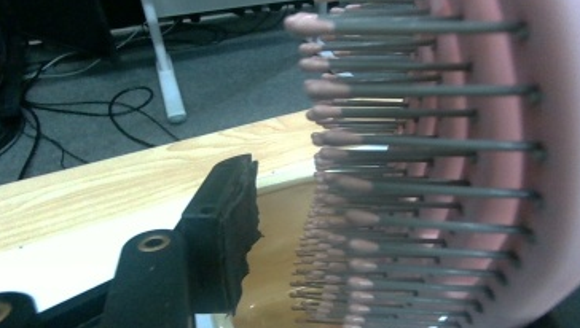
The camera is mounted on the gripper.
<question>Camera distance of pixel (252, 309), in m? Format: JSON</question>
<answer>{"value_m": 0.22}</answer>
<question>Is it more than 0.6 m from the camera to pixel (10, 51)? Format: JSON</question>
<answer>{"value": true}</answer>
<question>Which of pixel (193, 59) and pixel (50, 226) is at the greater distance from the camera? Format: JSON</question>
<answer>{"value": "pixel (193, 59)"}</answer>
<question>From this vantage point, how far off is pixel (155, 266), in m? Format: JSON</question>
<answer>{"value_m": 0.07}</answer>
